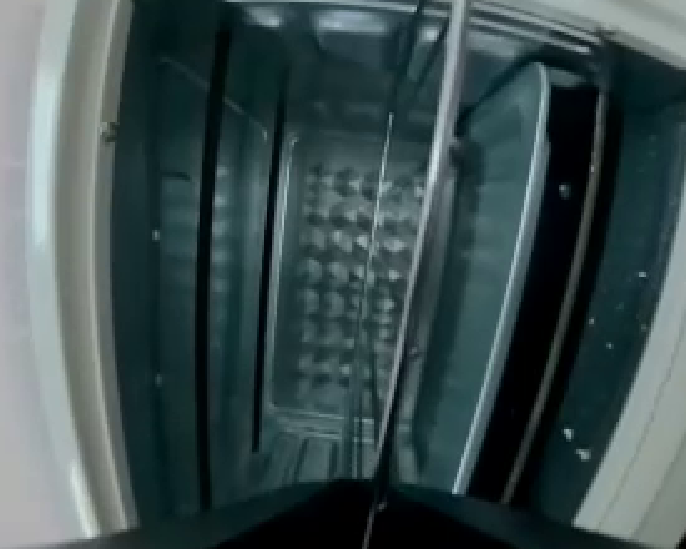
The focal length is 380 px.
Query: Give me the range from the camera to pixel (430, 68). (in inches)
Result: approximately 6.5 inches
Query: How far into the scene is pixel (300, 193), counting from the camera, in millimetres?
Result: approximately 356 millimetres
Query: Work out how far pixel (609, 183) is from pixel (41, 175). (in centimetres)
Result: approximately 24.5 centimetres
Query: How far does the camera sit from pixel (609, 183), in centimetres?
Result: approximately 16.4 centimetres
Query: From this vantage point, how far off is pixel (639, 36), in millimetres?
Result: approximately 96 millimetres
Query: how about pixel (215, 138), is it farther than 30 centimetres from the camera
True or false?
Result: false
